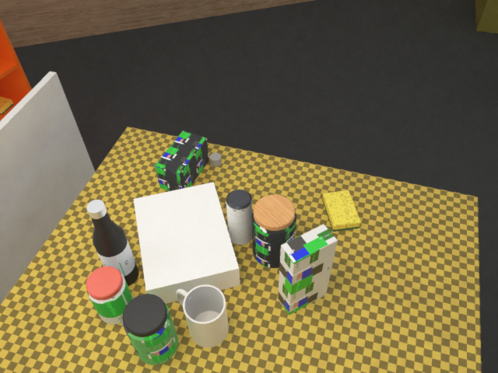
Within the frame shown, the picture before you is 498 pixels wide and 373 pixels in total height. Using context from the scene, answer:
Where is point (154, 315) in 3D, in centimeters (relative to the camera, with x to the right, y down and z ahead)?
(-15.8, 21.5, 77.8)

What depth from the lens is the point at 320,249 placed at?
0.791 meters

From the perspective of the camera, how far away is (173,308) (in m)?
0.931

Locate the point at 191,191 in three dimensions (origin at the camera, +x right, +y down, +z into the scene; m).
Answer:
(-0.128, 0.011, 1.045)

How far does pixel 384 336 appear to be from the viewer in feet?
2.901

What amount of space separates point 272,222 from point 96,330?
0.401m

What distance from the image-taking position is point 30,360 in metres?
0.868

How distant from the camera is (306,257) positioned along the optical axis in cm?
78.3

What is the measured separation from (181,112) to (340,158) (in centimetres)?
89.0

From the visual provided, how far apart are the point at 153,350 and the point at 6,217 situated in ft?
2.021

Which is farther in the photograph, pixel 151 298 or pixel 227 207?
pixel 227 207

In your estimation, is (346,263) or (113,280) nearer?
(113,280)

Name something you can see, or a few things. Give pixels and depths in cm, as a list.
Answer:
- sponge (341, 210): 105.6 cm
- mug (205, 310): 91.8 cm

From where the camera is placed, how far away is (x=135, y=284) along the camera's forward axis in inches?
38.13

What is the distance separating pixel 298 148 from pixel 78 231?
1.441m

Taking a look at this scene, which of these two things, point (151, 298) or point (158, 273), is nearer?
point (151, 298)

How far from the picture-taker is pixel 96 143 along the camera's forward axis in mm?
2374

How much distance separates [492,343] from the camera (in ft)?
5.406
